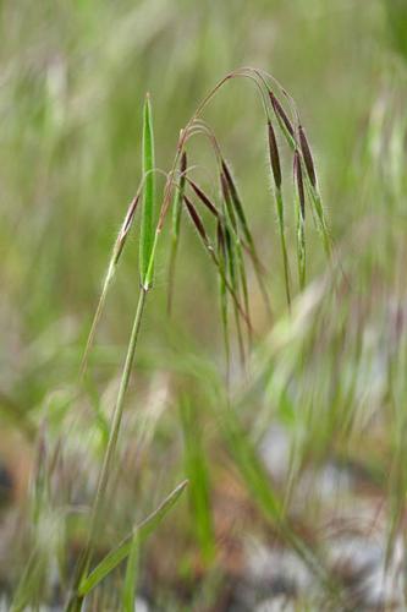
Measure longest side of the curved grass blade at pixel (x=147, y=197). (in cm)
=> 2.9 centimetres
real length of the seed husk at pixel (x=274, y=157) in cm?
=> 1.0 centimetres
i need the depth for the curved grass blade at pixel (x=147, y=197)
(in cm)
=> 24.9 centimetres
